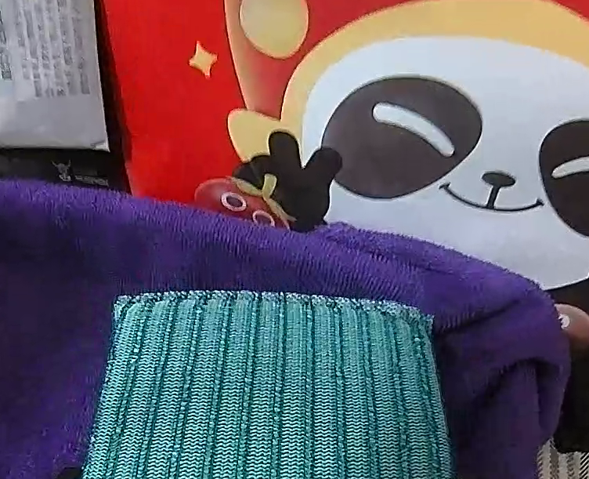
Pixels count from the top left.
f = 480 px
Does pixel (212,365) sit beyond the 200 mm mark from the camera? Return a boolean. False
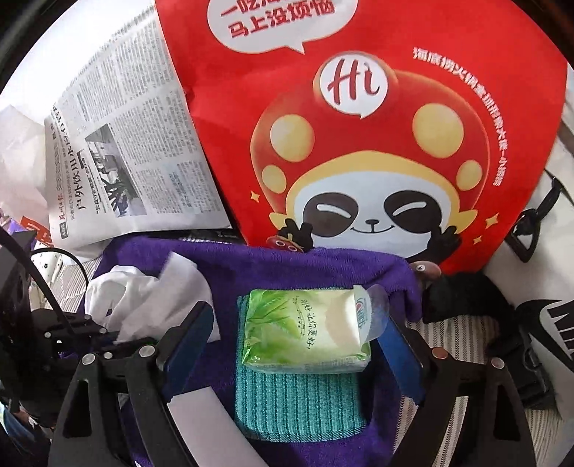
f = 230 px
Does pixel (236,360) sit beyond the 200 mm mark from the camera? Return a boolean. False
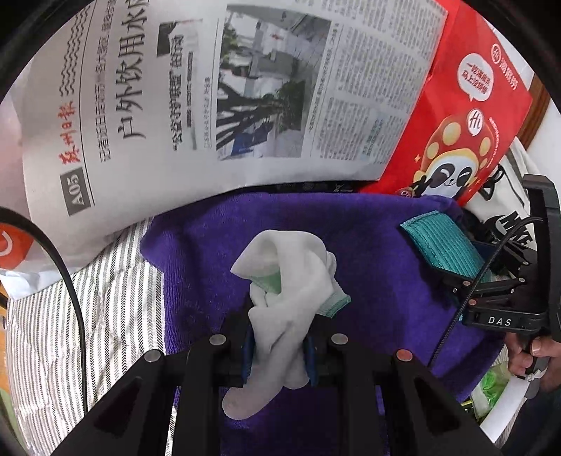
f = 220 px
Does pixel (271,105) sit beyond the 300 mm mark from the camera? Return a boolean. False
